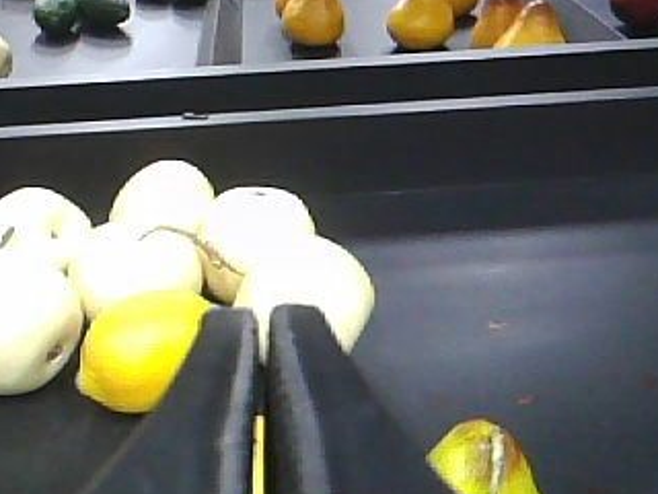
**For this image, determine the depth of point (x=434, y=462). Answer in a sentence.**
From the lens, point (x=434, y=462) is about 44.3 cm away.

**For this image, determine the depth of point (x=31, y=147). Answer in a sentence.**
From the lens, point (x=31, y=147) is about 78.4 cm away.

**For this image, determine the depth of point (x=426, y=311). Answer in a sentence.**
From the lens, point (x=426, y=311) is about 68.2 cm away.

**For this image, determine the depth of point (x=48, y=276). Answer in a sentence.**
From the lens, point (x=48, y=276) is about 59.8 cm away.

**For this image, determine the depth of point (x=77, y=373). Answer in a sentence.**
From the lens, point (x=77, y=373) is about 62.4 cm away.

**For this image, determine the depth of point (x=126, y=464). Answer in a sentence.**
From the lens, point (x=126, y=464) is about 8.4 cm away.

